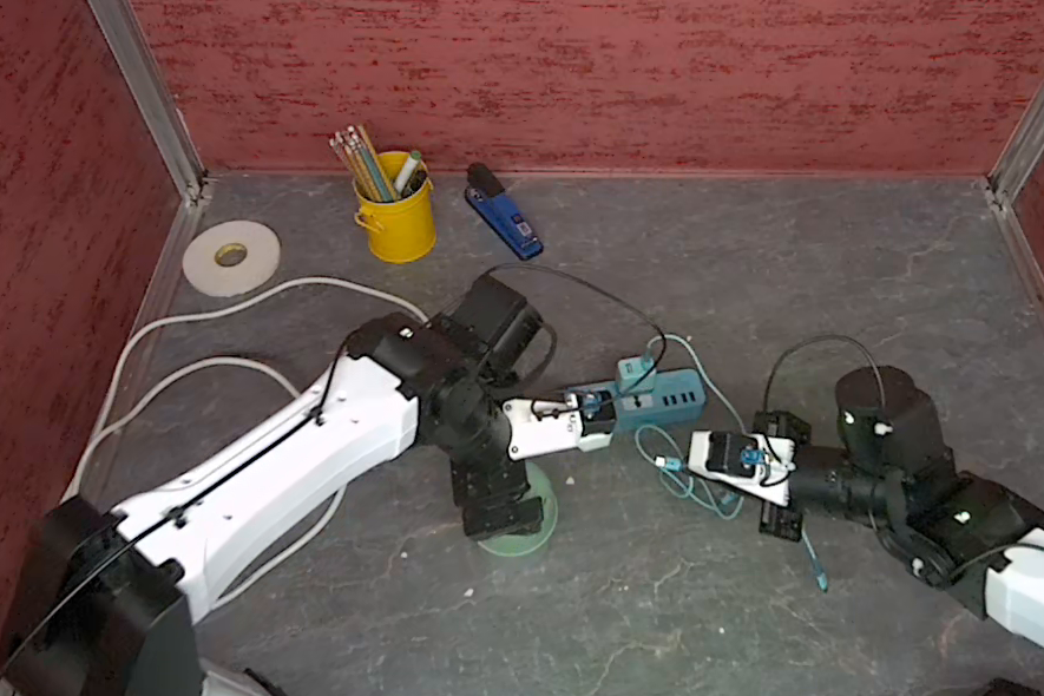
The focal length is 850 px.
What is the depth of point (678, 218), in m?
1.191
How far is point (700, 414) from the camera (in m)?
0.984
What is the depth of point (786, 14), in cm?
104.7
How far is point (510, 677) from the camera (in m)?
0.815
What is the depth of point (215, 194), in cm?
122.3
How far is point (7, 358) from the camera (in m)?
0.862
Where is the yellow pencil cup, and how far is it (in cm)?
(400, 228), 107.7 cm
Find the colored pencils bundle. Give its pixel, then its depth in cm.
(352, 143), 102.3 cm
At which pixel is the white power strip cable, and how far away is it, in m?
(104, 435), 0.995 m
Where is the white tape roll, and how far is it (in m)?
(223, 257), 1.131 m
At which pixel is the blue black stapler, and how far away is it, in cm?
(483, 190), 117.6 cm
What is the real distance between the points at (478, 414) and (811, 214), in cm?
69.8
